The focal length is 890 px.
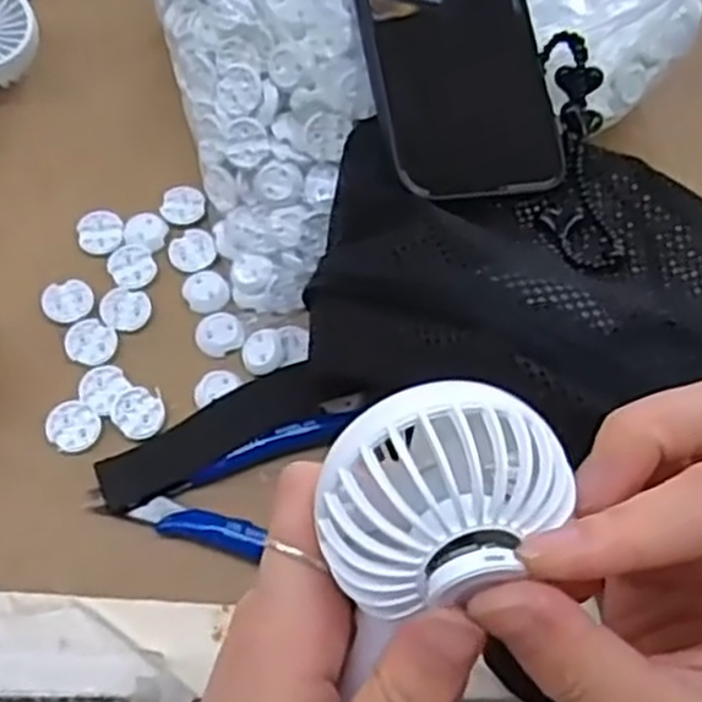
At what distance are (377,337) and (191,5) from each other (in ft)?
0.583

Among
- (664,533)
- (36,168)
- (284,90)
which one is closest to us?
(664,533)

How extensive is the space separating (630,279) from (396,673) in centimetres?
19.3

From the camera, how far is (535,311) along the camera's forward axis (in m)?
0.308

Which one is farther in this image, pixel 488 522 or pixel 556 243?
pixel 556 243

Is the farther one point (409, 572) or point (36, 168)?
point (36, 168)

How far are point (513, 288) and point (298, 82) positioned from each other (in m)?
0.137

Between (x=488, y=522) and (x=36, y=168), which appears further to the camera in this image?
(x=36, y=168)

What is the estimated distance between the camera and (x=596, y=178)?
0.363m

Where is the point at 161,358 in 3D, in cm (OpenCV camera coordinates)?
(-8.5, 0.3, 39.8)

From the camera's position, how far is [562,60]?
375 mm

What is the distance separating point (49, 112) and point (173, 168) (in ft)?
0.238

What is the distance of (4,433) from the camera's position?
1.240 ft

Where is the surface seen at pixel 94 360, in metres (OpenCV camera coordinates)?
(-0.113, 0.004, 0.393)

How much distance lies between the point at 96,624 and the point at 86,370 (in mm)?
109

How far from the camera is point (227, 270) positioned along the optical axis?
41.4 centimetres

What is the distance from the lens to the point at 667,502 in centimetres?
18.2

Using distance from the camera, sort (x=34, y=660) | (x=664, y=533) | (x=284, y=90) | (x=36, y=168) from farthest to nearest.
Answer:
(x=36, y=168) → (x=284, y=90) → (x=34, y=660) → (x=664, y=533)

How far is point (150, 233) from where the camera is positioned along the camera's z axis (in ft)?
1.385

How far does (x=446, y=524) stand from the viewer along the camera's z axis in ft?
0.601

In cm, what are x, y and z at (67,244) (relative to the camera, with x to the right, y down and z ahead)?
(-13.3, -5.0, 41.8)

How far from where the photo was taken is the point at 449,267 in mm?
317

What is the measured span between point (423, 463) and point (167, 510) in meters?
0.203
